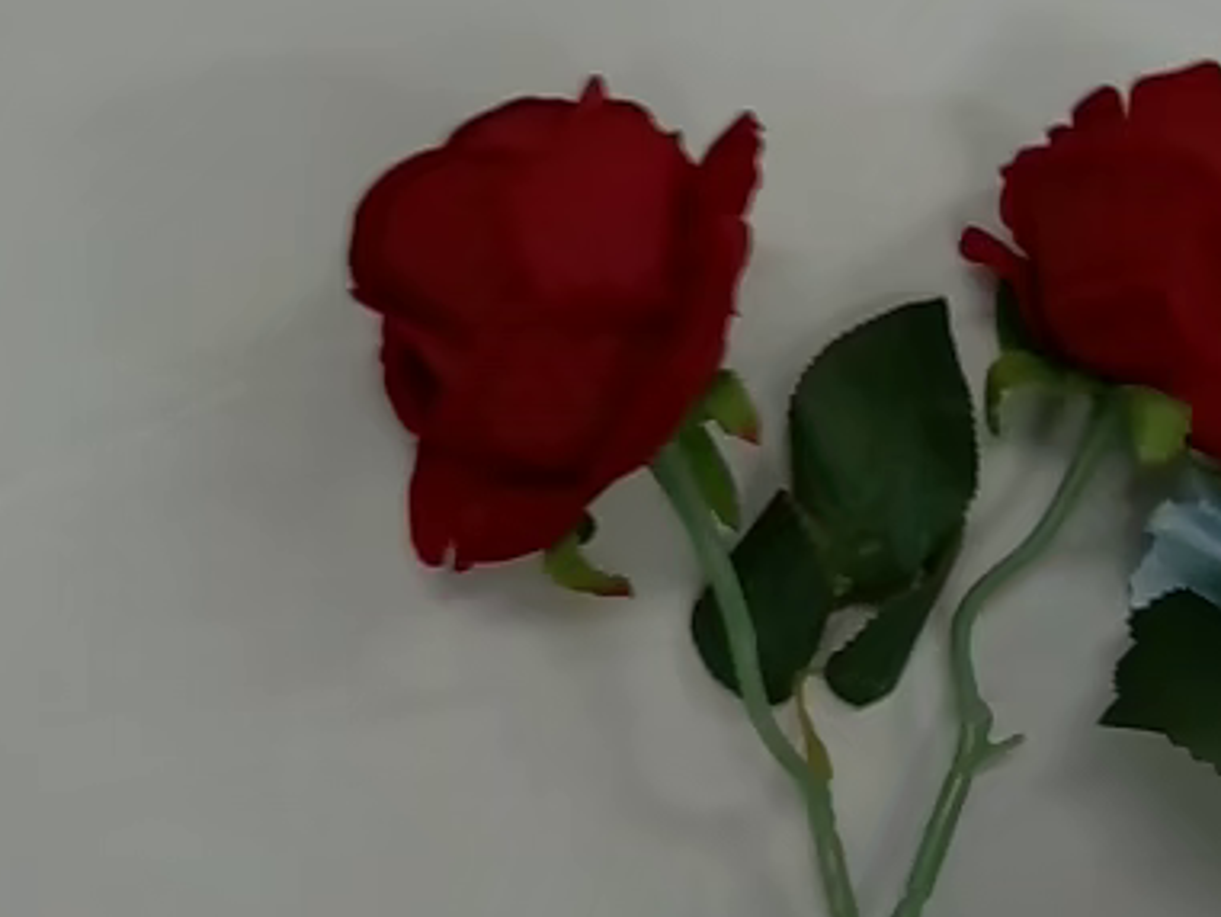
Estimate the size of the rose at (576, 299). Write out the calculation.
Actual size ≈ 6.9 cm
Endpoints: (529, 96), (618, 477)
Apparent size = √((618 - 529)² + (477 - 96)²) = 391 px
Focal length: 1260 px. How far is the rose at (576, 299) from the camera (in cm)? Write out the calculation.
Depth = focal length · actual size / apparent size = 1260 · 6.9 / 391 = 22.2 cm
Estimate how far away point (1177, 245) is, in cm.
24.9
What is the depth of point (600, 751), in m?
0.26
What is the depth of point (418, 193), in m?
0.21
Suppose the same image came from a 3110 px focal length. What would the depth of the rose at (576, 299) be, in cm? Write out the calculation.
Depth = focal length · actual size / apparent size = 3110 · 6.9 / 391 = 54.9 cm
